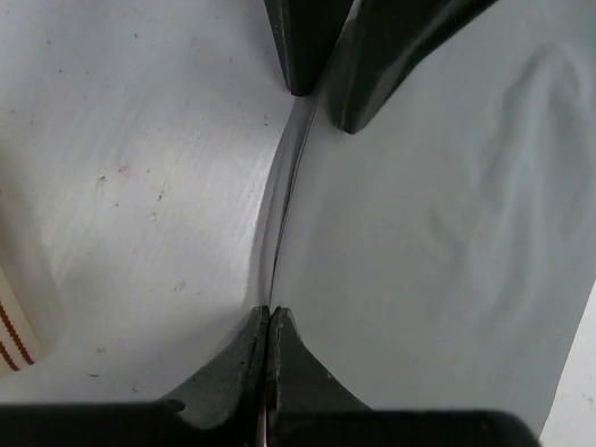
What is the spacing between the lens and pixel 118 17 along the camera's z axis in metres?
0.136

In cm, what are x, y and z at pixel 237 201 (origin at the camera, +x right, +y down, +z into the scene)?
(-2.0, -0.7, 14.9)

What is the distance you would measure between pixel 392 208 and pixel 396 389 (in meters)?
0.071

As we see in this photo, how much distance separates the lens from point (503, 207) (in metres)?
0.184

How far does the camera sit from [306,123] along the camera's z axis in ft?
0.512

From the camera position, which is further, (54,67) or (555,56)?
(555,56)

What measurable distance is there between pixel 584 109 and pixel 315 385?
189 mm

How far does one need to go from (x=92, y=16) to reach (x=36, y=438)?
13.5 centimetres

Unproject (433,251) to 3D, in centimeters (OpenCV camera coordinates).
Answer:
(5.3, 1.1, 17.4)

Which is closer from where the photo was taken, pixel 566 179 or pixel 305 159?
pixel 305 159

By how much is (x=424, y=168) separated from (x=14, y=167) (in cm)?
13.8

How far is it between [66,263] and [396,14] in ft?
0.367

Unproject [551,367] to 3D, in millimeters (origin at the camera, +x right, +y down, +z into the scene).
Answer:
(116, 66, 198)

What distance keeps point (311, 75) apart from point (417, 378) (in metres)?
0.121

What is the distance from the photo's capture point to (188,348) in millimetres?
144

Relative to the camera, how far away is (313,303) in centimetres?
15.7

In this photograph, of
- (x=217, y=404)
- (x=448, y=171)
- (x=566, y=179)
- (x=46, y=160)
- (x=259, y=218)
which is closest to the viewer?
(x=217, y=404)

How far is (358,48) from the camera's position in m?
0.107

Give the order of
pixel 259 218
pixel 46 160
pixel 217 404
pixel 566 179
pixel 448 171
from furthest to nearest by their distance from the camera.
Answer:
pixel 566 179 → pixel 448 171 → pixel 259 218 → pixel 46 160 → pixel 217 404

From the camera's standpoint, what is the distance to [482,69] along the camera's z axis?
0.180 meters

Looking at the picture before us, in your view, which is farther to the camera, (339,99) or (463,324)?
(463,324)

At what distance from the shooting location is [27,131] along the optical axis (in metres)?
0.128

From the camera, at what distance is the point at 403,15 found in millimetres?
87
